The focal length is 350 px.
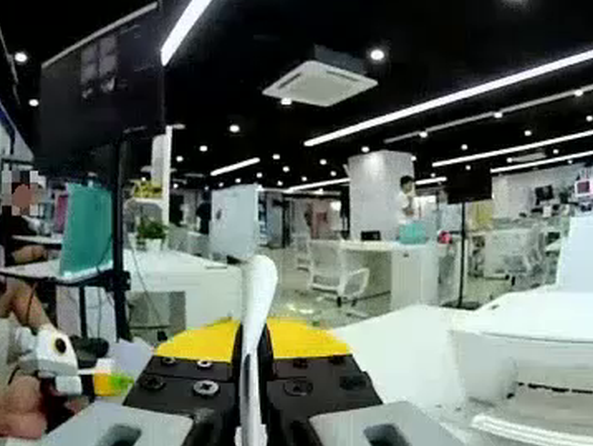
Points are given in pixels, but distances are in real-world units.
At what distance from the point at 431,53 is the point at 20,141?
6233mm

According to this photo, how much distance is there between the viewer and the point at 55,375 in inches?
13.11

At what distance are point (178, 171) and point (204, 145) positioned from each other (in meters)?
0.596

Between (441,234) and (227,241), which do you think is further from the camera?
(441,234)

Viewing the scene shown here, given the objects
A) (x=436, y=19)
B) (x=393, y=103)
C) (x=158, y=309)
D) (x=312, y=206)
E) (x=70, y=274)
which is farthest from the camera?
(x=312, y=206)

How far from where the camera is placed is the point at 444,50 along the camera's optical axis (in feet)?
11.176

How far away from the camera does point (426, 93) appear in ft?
14.248

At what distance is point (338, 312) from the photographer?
154.27 inches

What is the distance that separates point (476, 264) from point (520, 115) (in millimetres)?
2755

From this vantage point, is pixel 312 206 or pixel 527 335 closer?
pixel 527 335

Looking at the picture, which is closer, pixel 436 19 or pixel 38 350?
pixel 38 350

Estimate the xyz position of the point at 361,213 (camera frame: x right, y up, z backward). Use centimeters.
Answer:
(105.6, 14.2, -558.2)

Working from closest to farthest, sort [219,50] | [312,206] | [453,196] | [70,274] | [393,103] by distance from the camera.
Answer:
1. [70,274]
2. [219,50]
3. [453,196]
4. [393,103]
5. [312,206]

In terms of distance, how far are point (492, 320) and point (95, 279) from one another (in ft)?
3.189

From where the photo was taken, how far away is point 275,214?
5.414m

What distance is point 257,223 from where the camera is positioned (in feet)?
8.861

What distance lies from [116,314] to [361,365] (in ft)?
2.341

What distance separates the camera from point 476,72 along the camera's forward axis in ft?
12.528

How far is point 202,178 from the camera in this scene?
5.275 metres

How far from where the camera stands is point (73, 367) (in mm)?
368

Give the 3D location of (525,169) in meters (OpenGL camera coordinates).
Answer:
(4.643, 0.824, -5.866)

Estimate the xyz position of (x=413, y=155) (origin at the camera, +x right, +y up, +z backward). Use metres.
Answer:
(2.213, 1.199, -6.219)

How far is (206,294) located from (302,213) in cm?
347.7
